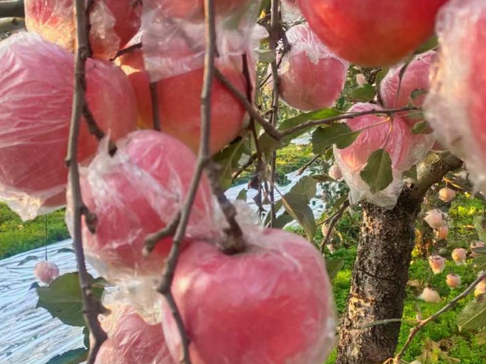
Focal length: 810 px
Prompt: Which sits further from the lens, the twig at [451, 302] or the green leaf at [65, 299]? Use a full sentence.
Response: Depth comparison of the green leaf at [65, 299] and the twig at [451, 302]: the farther is the twig.

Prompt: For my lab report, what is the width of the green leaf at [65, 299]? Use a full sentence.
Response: The real-world width of the green leaf at [65, 299] is close to 4.6 centimetres.

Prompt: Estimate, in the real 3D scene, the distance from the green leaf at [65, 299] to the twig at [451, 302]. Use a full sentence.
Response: Going straight from the green leaf at [65, 299] to the twig at [451, 302] covers 63.5 centimetres.

